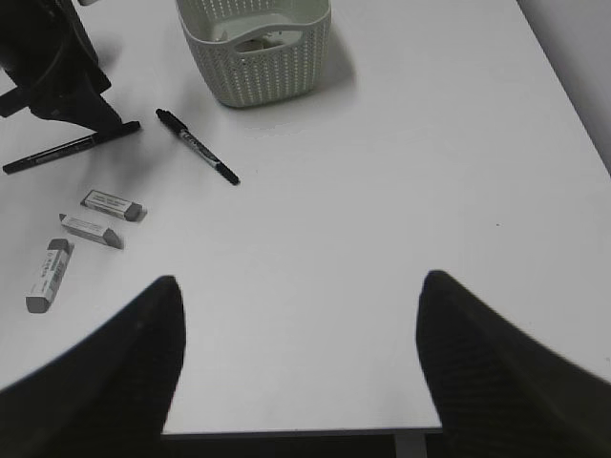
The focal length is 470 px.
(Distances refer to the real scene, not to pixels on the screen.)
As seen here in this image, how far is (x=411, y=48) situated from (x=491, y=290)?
32.0cm

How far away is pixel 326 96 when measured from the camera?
1.708 ft

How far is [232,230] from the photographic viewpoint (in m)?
0.421

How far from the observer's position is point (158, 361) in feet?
0.334

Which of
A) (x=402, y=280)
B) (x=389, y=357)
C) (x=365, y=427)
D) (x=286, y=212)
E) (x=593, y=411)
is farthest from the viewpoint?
(x=286, y=212)

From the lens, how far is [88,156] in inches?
19.19

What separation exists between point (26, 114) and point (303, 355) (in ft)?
1.392

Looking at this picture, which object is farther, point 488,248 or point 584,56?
point 584,56

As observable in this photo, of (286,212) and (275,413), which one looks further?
(286,212)

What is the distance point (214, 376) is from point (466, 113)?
35.6cm

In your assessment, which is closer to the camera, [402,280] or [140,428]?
[140,428]

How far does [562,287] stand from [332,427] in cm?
20.8

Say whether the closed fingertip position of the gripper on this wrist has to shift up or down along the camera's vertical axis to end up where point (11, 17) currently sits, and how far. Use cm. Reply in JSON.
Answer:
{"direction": "up", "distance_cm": 15.9}

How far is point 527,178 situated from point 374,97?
179mm

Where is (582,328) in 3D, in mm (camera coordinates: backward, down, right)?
(-349, 87, 203)

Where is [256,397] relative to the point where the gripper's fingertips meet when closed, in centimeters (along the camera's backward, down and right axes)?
(-21.2, 10.6, -3.5)

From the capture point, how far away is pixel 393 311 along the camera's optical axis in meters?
0.365

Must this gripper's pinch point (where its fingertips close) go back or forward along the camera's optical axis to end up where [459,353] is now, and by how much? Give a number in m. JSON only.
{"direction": "back", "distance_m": 0.026}

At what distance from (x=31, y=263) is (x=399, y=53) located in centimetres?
44.4

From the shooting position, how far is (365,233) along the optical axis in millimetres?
410

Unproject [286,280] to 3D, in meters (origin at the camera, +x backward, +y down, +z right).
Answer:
(-0.387, 0.057, -0.017)

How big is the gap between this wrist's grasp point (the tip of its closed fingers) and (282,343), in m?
0.246

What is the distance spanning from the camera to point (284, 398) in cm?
33.1

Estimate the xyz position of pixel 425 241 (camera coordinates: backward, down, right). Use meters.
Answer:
(-0.401, 0.027, 0.101)

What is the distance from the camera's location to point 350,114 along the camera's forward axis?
0.502 meters

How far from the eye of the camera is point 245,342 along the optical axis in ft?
1.172

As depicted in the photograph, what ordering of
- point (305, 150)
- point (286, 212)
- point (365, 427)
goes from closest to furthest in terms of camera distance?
point (365, 427) < point (286, 212) < point (305, 150)
